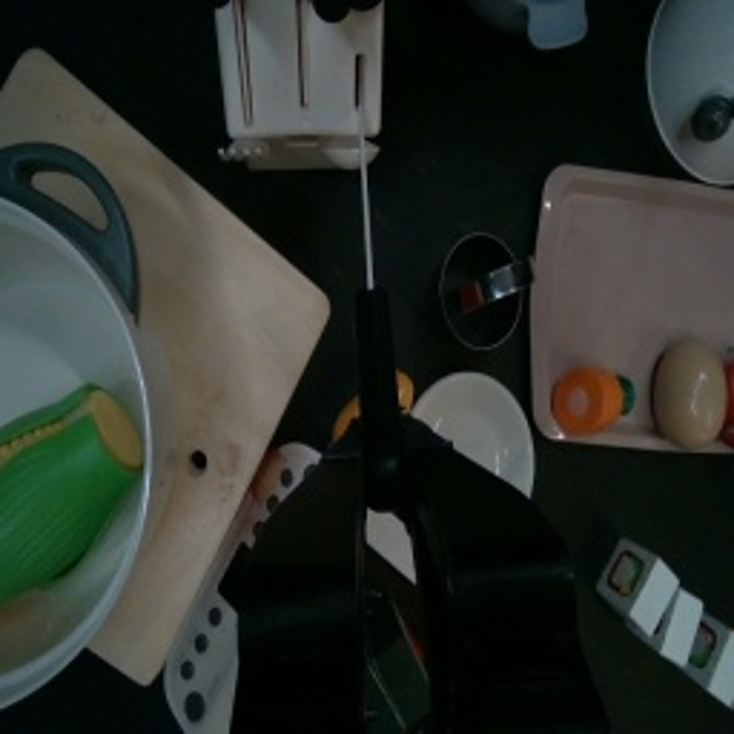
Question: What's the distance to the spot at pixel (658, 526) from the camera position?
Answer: The camera is 0.345 m from the spot at pixel (658, 526).

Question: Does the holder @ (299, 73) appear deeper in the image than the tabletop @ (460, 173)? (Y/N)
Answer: N

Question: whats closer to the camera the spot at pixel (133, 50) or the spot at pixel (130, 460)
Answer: That's the spot at pixel (130, 460).

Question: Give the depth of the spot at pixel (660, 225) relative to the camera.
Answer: Somewhere near 0.341 m.

